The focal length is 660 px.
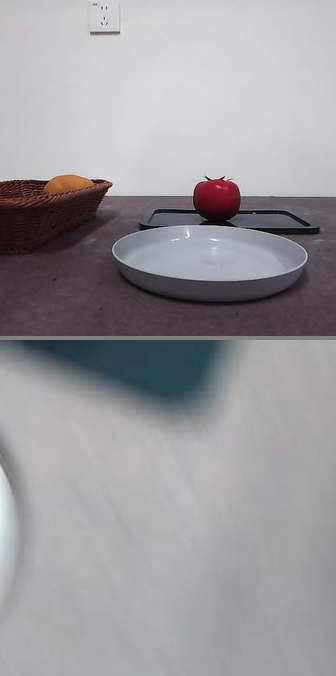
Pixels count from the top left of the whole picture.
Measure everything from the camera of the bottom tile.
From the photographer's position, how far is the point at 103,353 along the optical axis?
44.4cm

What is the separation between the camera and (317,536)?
434 millimetres

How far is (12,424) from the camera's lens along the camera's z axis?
427 mm

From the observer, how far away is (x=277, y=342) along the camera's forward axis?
470mm

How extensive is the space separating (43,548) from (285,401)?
0.631 feet

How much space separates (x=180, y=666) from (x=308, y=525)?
4.84 inches

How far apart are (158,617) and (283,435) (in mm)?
150

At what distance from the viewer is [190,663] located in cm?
40.2

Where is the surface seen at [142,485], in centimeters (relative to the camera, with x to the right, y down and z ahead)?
(-1.7, -1.5, 42.8)

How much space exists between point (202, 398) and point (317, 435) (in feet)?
0.269

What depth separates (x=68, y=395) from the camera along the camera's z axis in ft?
1.438

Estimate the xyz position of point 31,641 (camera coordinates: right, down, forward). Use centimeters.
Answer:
(-8.0, 7.8, 39.3)

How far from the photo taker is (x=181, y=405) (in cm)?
44.1

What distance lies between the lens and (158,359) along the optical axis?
448 mm

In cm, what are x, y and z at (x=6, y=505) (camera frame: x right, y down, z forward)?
(-10.0, -0.1, 41.0)

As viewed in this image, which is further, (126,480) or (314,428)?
(314,428)

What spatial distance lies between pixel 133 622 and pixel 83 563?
0.154 ft

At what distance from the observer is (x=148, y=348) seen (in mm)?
450

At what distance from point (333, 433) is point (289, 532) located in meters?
0.078
